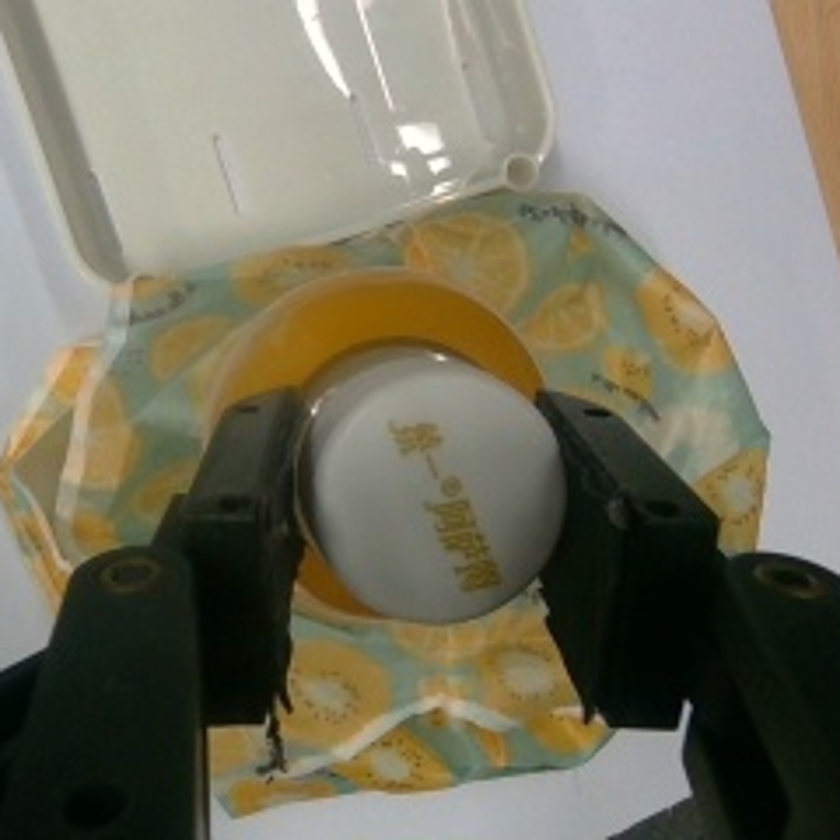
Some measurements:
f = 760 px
Query: Tell me the width of the white cap @ (x=435, y=481) in the real world. I need it in cm.
Result: 3.1 cm
